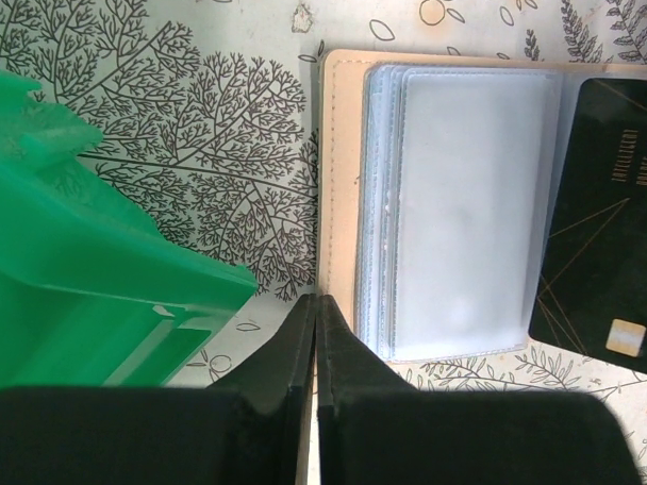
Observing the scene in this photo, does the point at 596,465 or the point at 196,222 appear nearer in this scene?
the point at 596,465

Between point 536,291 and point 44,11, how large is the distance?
0.547 ft

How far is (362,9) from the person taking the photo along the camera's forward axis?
0.133 meters

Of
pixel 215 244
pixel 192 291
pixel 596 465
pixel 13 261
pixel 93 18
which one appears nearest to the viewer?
pixel 596 465

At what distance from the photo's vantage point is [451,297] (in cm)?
15.7

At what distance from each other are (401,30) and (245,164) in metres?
0.062

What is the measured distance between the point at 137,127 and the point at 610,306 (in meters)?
0.148

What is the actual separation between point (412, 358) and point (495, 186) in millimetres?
66

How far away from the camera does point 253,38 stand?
0.415 feet

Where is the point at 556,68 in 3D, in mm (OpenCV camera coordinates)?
(79, -59, 155)

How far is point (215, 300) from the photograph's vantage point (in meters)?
0.095

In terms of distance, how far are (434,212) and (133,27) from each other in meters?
0.101

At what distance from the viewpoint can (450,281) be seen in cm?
15.6

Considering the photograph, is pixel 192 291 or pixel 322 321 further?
pixel 322 321

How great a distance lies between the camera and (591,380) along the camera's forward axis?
20.0 centimetres

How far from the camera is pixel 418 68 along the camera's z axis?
5.35 inches

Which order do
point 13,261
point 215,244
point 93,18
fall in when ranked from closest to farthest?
point 13,261 < point 93,18 < point 215,244

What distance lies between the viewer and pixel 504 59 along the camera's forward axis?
0.491ft

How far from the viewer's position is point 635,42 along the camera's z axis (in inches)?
6.41

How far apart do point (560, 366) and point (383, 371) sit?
0.468 ft

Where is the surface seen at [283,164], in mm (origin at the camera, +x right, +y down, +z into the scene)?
(-12, -23, 138)

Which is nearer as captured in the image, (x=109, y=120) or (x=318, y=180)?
(x=109, y=120)

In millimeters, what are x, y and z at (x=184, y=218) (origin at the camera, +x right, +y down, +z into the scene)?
(-40, -7, 133)
